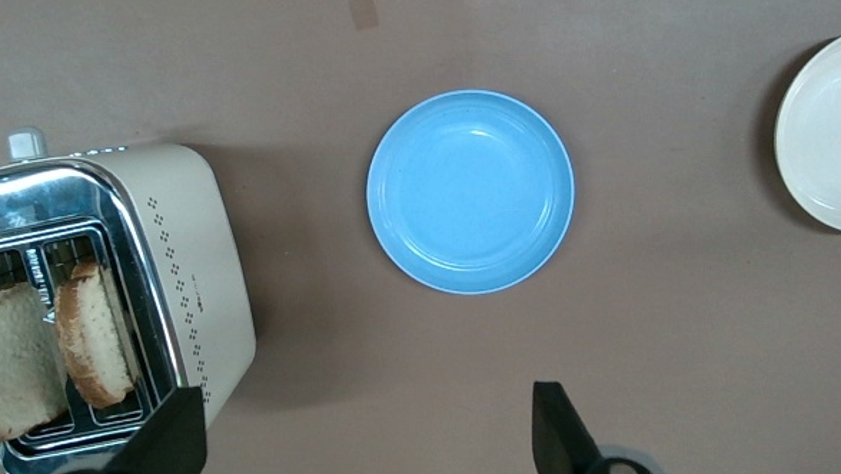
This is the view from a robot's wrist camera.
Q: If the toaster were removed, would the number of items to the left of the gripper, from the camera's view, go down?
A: yes
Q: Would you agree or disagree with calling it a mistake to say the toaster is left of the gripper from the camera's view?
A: disagree
